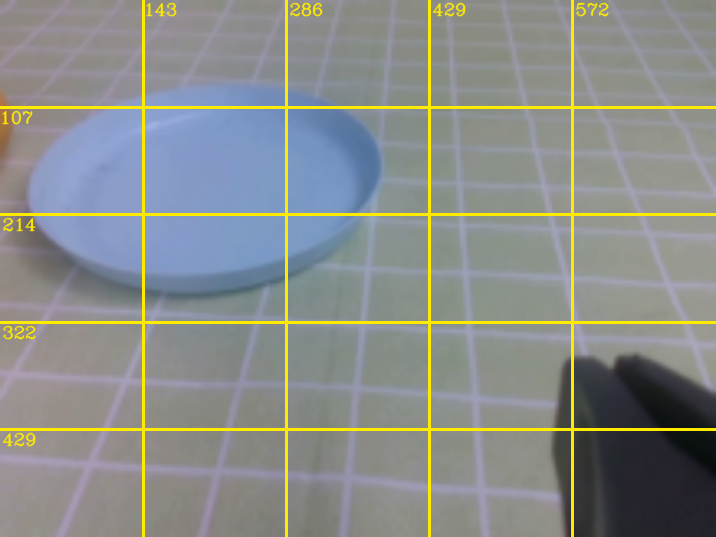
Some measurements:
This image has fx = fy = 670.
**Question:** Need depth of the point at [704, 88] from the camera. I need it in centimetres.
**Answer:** 47.5 cm

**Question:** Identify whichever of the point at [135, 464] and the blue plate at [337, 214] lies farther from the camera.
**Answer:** the blue plate at [337, 214]

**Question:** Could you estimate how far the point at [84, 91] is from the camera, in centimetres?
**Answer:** 45.7 cm

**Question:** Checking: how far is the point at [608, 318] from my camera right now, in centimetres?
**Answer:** 31.2 cm

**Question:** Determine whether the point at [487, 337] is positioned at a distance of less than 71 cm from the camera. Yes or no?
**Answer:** yes

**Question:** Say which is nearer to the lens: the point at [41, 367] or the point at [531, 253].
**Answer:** the point at [41, 367]

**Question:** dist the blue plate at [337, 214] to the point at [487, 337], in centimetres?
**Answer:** 10.6 cm

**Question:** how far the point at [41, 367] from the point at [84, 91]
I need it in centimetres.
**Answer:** 24.2 cm

